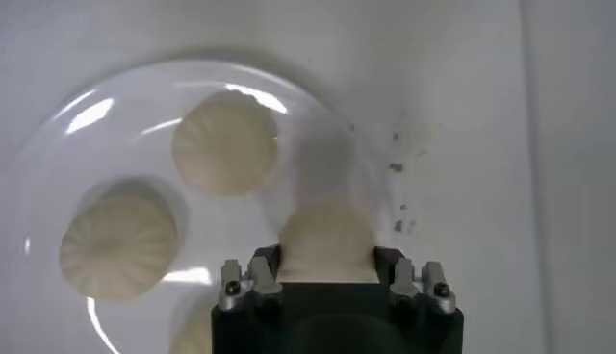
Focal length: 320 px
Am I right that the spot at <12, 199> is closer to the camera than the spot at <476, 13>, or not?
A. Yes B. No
A
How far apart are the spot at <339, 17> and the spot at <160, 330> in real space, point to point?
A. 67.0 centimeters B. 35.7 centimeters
B
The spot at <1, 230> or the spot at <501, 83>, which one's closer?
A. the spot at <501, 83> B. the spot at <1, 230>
B
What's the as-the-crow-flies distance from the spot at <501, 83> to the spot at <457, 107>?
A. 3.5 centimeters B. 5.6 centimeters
B
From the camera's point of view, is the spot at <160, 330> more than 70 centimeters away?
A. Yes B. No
B
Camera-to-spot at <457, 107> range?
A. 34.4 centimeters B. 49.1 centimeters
A
